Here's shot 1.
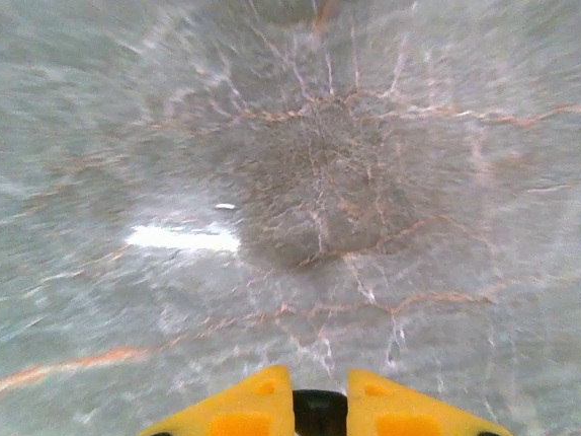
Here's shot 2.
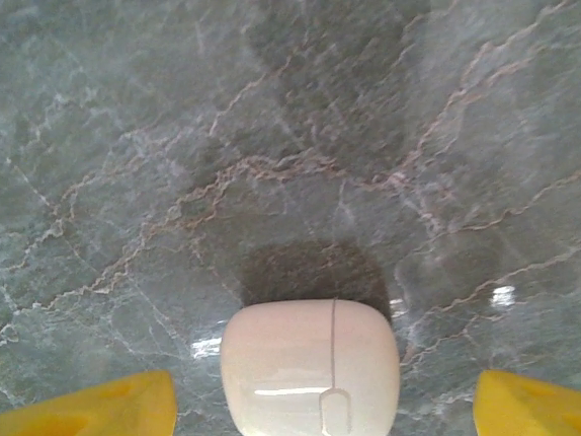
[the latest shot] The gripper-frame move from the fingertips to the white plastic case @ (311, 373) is 0.3 centimeters to the left, 0.4 centimeters up and 0.1 centimeters forward.
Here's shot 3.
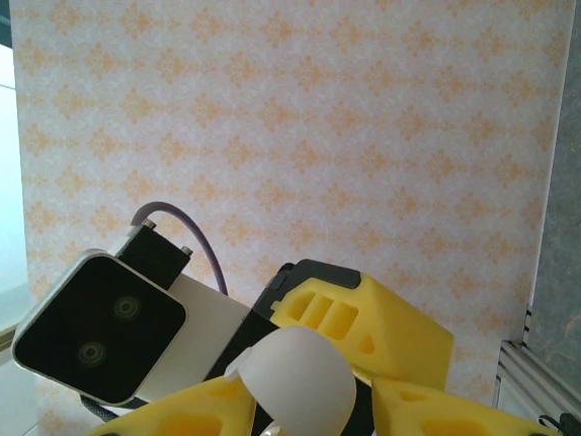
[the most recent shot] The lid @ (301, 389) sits 2.7 centimeters from the gripper's fingertips.
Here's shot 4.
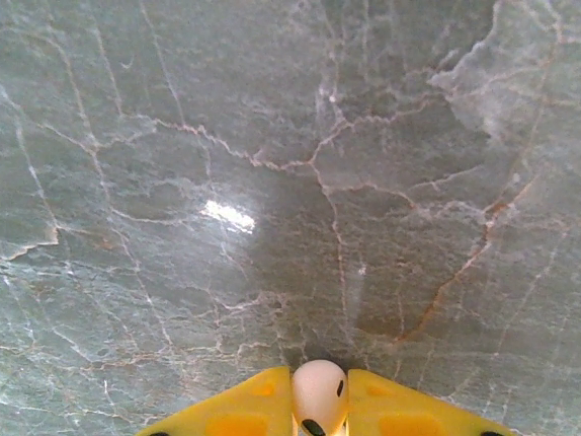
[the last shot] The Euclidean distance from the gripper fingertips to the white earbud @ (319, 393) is 0.9 centimeters.
